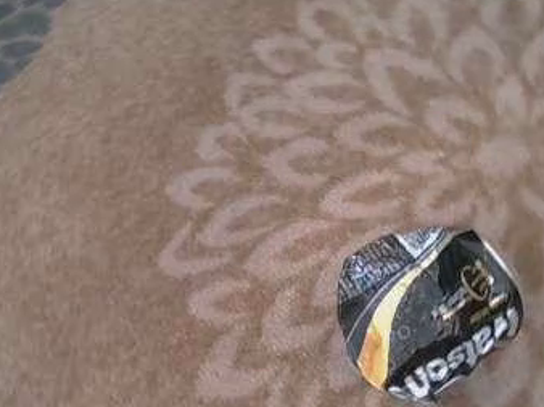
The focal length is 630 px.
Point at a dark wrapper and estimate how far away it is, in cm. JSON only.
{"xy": [430, 312], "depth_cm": 32.1}
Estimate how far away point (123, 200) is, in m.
0.482
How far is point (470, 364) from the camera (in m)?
0.301
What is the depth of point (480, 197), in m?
0.377
